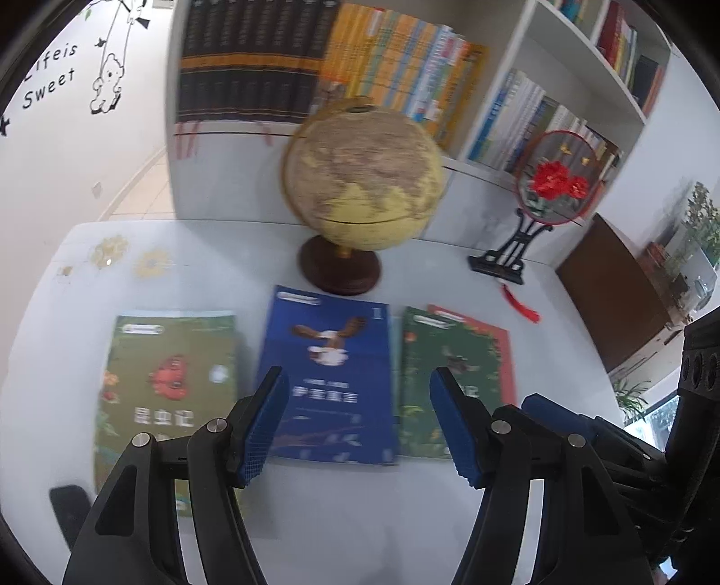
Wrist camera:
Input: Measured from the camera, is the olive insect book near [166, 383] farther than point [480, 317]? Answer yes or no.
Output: No.
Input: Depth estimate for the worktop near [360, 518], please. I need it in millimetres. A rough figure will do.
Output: 225 millimetres.
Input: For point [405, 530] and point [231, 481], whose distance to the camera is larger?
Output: Point [405, 530].
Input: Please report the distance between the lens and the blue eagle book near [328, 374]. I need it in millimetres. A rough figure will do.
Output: 318 millimetres.
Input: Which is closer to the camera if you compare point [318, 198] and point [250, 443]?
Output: Point [250, 443].
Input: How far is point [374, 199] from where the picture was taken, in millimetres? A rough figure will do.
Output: 260 millimetres.
